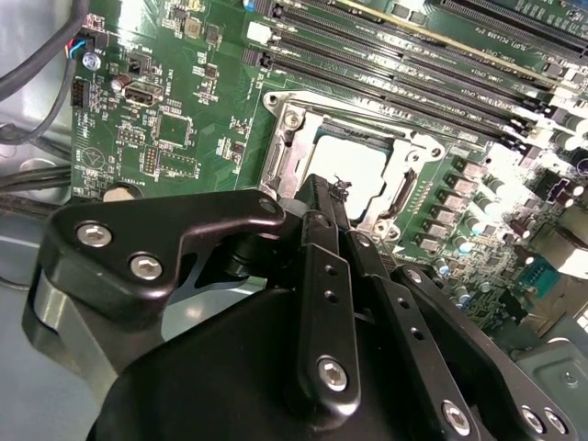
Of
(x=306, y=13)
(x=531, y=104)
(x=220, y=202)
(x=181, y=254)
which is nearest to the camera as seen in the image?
(x=181, y=254)

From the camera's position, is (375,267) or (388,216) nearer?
(375,267)

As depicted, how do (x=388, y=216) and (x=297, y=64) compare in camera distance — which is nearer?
(x=297, y=64)

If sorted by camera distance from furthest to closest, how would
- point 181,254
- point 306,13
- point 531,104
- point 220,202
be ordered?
1. point 531,104
2. point 306,13
3. point 220,202
4. point 181,254

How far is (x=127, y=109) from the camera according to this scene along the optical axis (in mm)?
185

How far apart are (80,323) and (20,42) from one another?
0.598 feet

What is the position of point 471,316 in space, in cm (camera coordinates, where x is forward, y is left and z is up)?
(26.6, -13.2, -7.2)

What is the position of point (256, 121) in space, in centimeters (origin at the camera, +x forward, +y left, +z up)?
(19.0, 1.9, 5.1)

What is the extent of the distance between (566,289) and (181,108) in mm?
255

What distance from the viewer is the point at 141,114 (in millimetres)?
186

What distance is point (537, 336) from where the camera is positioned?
23.6 centimetres

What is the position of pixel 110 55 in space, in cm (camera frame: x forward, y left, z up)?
(17.1, 8.7, 7.8)

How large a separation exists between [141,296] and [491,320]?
0.903 feet

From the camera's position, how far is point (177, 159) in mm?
199

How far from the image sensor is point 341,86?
180 mm

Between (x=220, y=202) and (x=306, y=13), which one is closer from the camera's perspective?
(x=220, y=202)

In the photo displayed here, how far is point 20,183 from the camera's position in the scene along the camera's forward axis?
0.211 metres

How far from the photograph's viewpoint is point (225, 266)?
0.351 feet

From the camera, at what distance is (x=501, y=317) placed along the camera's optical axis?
264 mm

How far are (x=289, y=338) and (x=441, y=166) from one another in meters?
0.166

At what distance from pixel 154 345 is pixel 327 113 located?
0.147m

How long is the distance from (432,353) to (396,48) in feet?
0.473

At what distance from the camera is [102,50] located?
0.170 m
